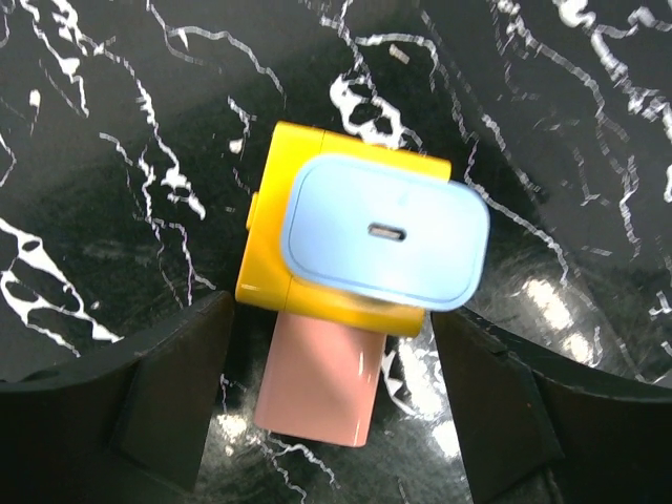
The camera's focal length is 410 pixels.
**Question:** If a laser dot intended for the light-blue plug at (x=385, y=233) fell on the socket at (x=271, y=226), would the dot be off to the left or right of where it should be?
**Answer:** left

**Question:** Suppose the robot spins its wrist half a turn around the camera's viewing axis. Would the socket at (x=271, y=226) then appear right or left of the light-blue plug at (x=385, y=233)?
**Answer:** right

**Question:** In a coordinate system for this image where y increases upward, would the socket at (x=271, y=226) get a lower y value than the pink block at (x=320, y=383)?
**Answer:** no

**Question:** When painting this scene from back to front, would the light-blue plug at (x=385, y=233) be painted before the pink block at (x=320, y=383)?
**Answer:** no

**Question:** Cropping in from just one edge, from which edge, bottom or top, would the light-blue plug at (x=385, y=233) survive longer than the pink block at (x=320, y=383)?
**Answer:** bottom

